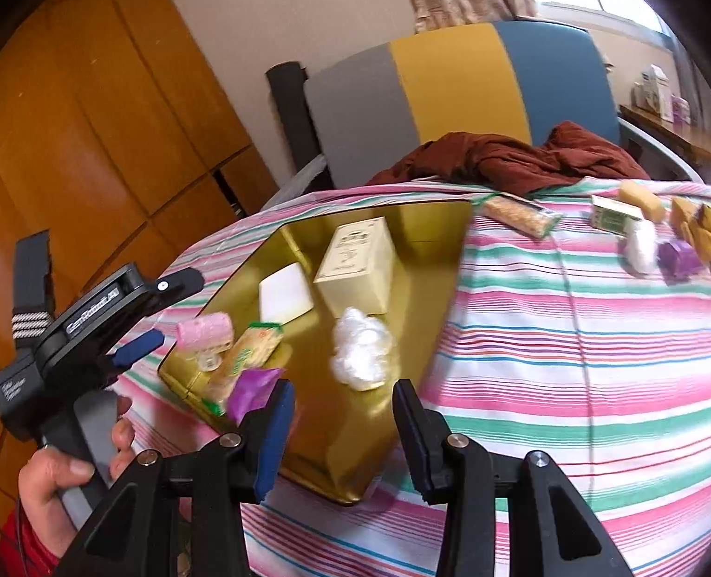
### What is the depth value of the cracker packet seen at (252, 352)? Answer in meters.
approximately 0.251 m

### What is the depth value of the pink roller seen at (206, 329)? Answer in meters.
approximately 0.278 m

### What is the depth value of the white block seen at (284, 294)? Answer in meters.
approximately 0.321 m

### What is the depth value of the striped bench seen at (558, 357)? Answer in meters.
approximately 0.163 m

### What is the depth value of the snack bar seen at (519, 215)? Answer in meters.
approximately 0.273 m

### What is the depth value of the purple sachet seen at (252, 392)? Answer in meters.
approximately 0.196 m

